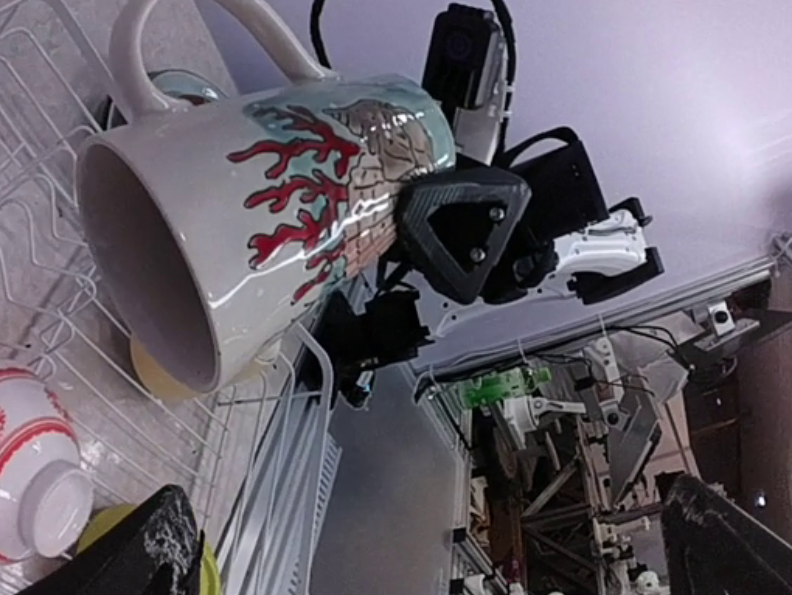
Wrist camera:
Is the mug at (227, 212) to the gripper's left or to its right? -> From the hand's current position, the mug at (227, 212) is to the left.
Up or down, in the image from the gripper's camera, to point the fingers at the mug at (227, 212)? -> Pointing the TCP at the mug at (227, 212) means moving it in the image up.
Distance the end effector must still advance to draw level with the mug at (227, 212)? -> The forward distance from the fingertips along the gripper's pointing direction to the mug at (227, 212) is 7.3 centimeters.
